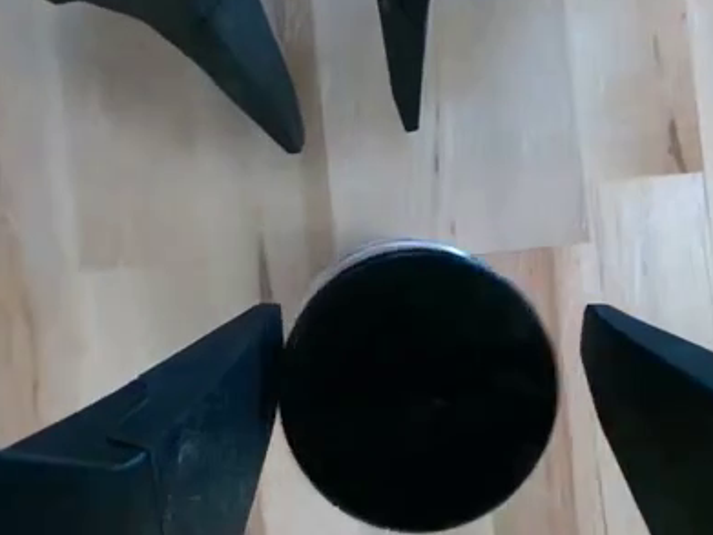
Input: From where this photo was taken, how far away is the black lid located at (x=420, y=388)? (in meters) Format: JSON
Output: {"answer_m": 0.109}
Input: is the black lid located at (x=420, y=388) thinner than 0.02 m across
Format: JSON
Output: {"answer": false}
